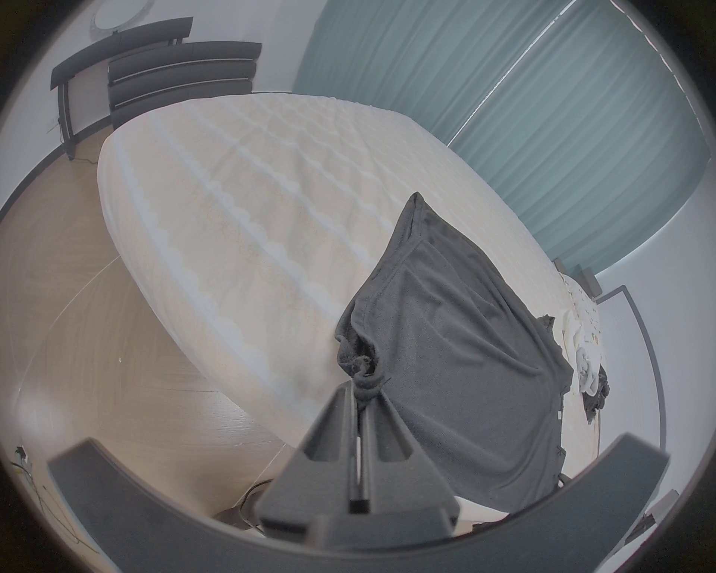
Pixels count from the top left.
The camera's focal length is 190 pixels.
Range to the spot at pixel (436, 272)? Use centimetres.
24.8
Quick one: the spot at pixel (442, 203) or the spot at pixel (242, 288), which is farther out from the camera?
spot at pixel (442, 203)
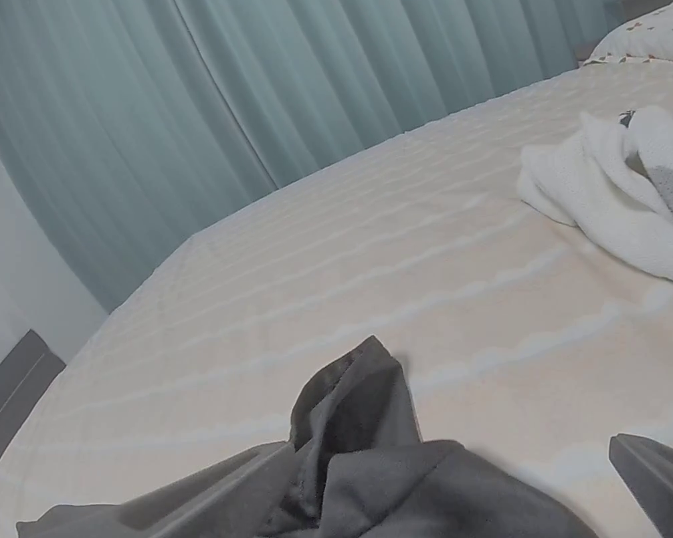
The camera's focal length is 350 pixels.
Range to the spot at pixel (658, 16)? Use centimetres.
50.9
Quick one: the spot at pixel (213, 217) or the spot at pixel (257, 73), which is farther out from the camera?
spot at pixel (213, 217)
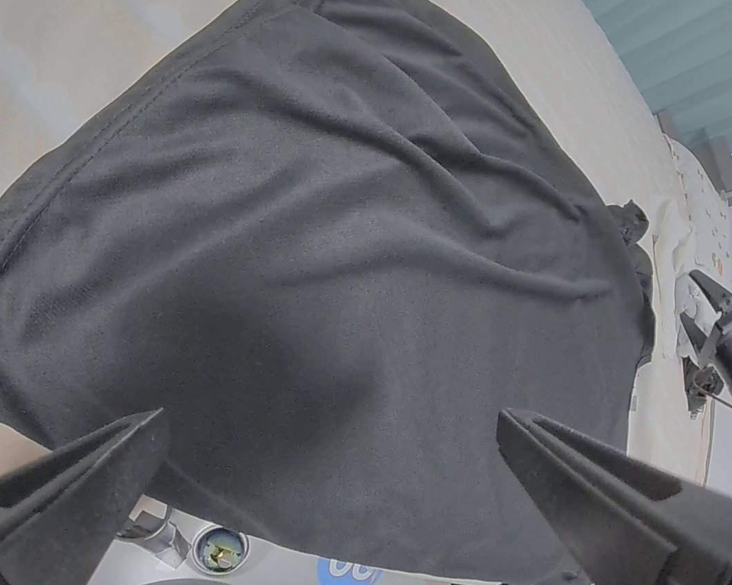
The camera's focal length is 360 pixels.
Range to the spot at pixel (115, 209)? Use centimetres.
11.9
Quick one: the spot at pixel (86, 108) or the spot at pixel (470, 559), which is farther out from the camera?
spot at pixel (470, 559)
